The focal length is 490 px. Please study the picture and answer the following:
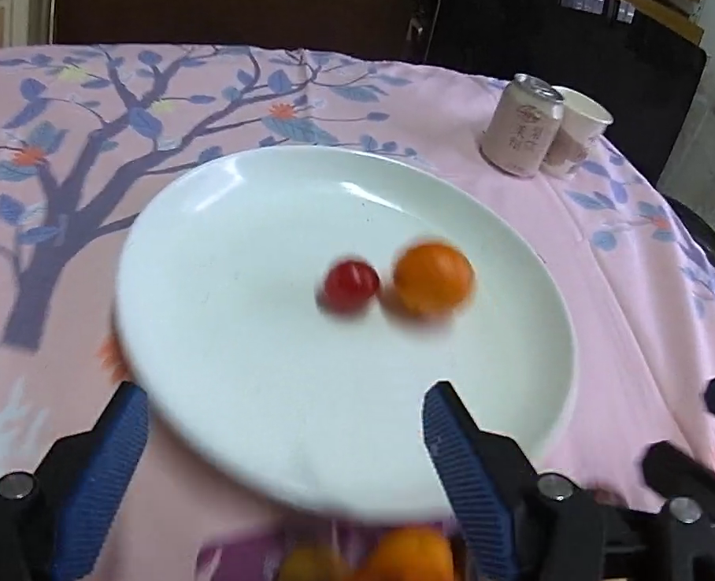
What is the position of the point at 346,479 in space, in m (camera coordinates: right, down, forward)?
(-0.003, 0.083, 0.203)

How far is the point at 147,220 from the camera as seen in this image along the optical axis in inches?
9.60

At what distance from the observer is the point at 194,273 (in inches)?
10.10

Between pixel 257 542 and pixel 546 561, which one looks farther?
pixel 257 542

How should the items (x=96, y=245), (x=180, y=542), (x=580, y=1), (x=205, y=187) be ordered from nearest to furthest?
1. (x=180, y=542)
2. (x=96, y=245)
3. (x=205, y=187)
4. (x=580, y=1)

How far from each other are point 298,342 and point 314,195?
12.2 centimetres

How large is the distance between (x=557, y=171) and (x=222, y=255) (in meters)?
0.380

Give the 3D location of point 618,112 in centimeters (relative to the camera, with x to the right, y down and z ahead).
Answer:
(79.9, -50.8, 122.9)

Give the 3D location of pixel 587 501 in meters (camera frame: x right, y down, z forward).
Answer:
(0.041, 0.037, 0.072)

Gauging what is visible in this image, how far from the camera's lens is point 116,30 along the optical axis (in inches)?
33.71

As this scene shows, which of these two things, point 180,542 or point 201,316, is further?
point 201,316

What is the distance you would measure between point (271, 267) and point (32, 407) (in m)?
0.156

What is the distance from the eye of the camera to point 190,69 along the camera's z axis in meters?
0.437

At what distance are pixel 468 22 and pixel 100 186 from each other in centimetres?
97.9

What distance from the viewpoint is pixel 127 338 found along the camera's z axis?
7.48 inches

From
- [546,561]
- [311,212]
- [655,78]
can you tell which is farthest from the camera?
[655,78]

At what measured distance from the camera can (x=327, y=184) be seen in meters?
0.338

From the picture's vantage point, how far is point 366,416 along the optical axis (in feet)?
0.761

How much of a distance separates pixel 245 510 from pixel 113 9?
1061mm

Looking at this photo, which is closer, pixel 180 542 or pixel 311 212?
pixel 180 542

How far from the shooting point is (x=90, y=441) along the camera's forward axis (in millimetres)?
82

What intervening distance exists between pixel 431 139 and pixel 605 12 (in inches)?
38.89

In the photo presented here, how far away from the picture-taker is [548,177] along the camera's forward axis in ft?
1.594
